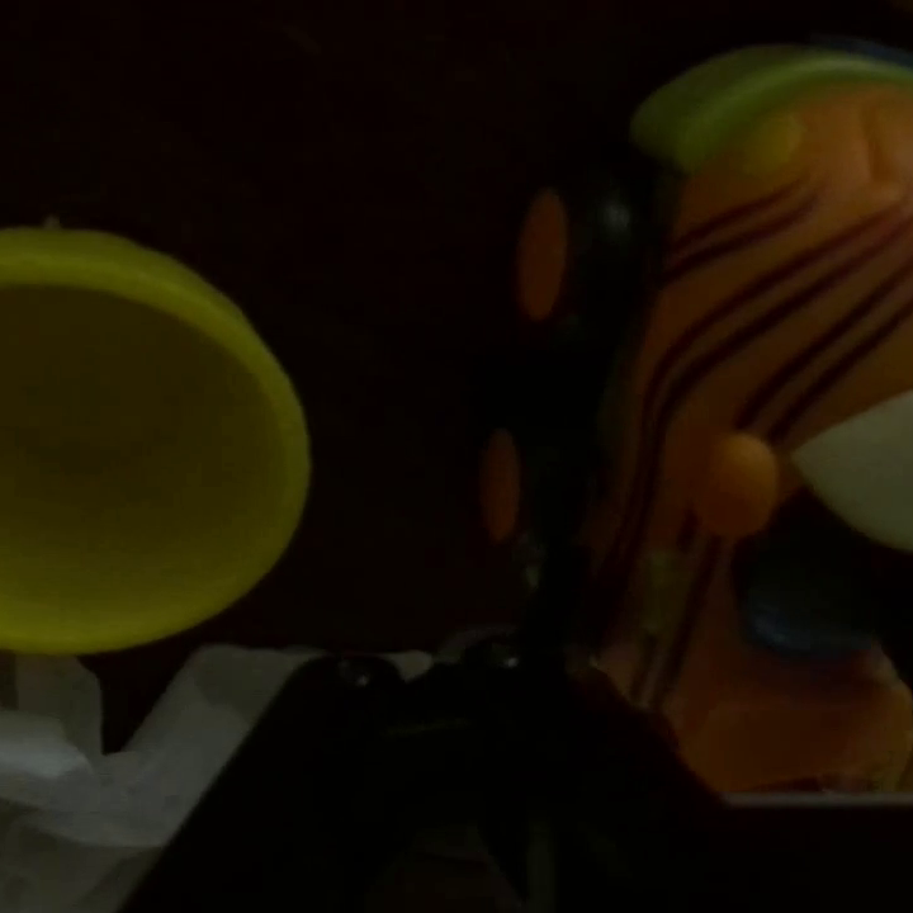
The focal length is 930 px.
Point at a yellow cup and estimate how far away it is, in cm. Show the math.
Pixel: (45, 429)
Edge pixels: (42, 228), (42, 651)
Size in pixels = 651 - 228 = 423 px
Actual size: about 5.9 cm
Distance from the camera = focal length * actual size / size in pixels = 930 * 5.9 / 423 = 13.0 cm
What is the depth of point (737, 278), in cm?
12.9
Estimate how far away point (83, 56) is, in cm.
12.3
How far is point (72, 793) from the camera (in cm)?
14.5
